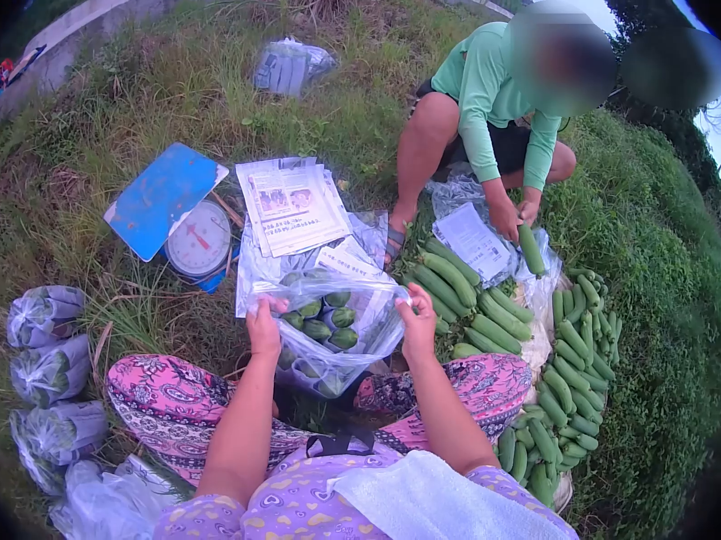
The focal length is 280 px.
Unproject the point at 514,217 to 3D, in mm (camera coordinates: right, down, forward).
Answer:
(438, -149, 692)

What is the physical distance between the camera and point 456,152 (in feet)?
2.514

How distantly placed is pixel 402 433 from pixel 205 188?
67.6 centimetres

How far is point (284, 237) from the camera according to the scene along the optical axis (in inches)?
30.83

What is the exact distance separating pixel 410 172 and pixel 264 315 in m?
0.569

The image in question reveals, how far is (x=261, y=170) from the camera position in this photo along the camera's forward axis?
2.534ft

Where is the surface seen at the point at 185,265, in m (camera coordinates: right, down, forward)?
(-0.476, -0.014, 0.645)

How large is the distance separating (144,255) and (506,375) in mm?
796

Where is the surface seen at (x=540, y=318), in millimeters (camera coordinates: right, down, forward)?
(727, 196, 936)

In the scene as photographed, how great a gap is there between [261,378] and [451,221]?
2.850 feet

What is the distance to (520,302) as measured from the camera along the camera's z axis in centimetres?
93.0

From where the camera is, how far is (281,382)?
0.611 metres

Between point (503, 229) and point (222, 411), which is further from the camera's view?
point (503, 229)

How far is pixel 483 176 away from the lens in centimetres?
66.8

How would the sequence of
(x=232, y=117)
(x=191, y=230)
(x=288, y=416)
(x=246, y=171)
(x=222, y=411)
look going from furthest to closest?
(x=232, y=117) → (x=246, y=171) → (x=191, y=230) → (x=288, y=416) → (x=222, y=411)

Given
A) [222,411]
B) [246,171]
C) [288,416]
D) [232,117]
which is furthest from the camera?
[232,117]

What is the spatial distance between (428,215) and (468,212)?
19.5 centimetres

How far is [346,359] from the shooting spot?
1.533 feet

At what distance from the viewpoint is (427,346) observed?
439 mm

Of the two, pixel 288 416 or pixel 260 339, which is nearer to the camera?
pixel 260 339

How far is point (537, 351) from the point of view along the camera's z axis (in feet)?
2.903

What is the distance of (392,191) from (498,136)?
48.0 cm

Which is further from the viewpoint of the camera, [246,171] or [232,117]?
[232,117]
